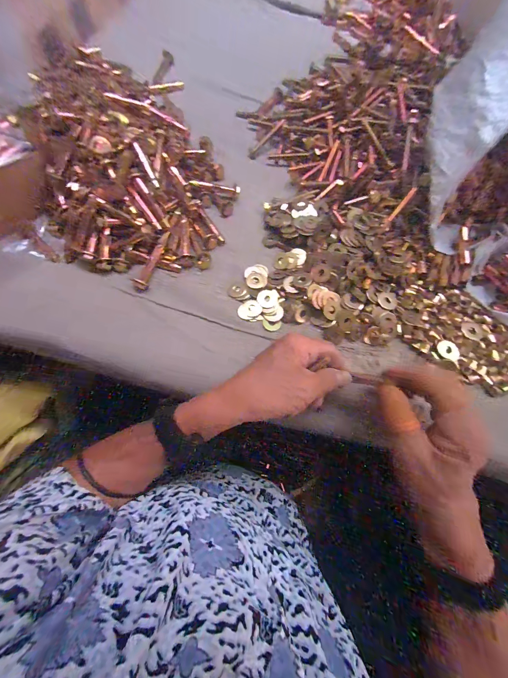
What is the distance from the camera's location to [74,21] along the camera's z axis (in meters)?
0.43

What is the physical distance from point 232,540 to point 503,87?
18.44 inches

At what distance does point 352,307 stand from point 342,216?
109mm

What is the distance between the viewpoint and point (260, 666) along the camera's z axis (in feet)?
0.52

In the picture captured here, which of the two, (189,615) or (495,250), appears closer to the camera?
(189,615)

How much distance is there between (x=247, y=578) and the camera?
20.4 cm

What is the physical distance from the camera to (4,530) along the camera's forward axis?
164mm

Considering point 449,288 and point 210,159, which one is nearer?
point 449,288

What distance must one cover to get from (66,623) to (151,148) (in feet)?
1.36

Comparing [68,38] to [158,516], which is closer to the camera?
[158,516]

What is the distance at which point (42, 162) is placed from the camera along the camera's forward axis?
0.29 metres

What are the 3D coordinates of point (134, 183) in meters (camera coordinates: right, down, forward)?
(-0.133, -0.173, 0.301)

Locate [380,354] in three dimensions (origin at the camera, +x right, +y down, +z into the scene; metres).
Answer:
(0.141, 0.017, 0.300)

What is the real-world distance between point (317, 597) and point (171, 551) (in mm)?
159

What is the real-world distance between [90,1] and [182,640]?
814 millimetres

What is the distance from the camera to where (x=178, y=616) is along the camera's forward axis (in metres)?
0.16

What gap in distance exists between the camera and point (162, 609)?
15.2cm

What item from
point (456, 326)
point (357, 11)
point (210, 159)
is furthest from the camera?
point (357, 11)

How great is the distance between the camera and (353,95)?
35.3 cm

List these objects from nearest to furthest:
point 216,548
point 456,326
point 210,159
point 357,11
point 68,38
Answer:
1. point 216,548
2. point 456,326
3. point 210,159
4. point 68,38
5. point 357,11

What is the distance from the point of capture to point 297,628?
20.1cm

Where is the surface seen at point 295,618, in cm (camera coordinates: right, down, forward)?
(3.2, 21.6, 20.8)

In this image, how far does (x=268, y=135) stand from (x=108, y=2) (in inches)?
15.68
